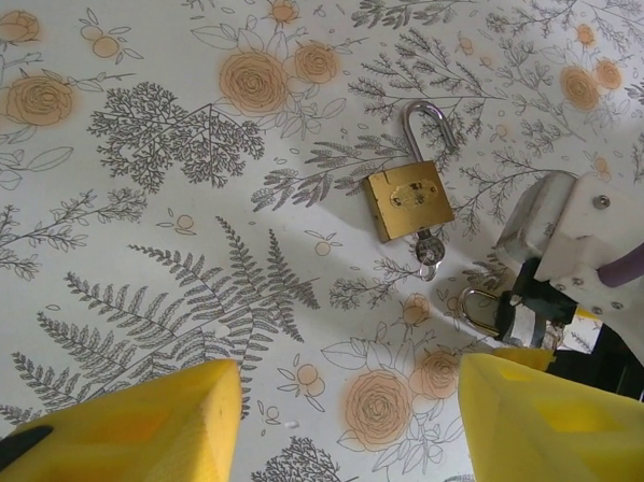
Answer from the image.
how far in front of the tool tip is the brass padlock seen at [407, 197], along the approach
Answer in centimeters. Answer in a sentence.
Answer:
Depth-wise, along the approach, the brass padlock seen at [407, 197] lies in front of the fingers by 15.2 centimeters.
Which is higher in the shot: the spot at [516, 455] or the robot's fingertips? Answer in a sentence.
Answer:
The robot's fingertips are higher in the shot.
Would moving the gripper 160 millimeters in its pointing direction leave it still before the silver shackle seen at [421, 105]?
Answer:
Yes
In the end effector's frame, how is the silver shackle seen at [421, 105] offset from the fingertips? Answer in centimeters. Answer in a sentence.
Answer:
In the gripper frame, the offset from the fingertips to the silver shackle seen at [421, 105] is 4.8 centimeters to the right, 2.2 centimeters up and 20.9 centimeters forward.
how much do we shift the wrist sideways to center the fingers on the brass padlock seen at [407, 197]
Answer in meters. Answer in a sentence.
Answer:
The left/right gap between the gripper fingers and the brass padlock seen at [407, 197] measures 0.034 meters to the right.
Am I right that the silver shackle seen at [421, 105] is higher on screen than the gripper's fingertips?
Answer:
Yes.
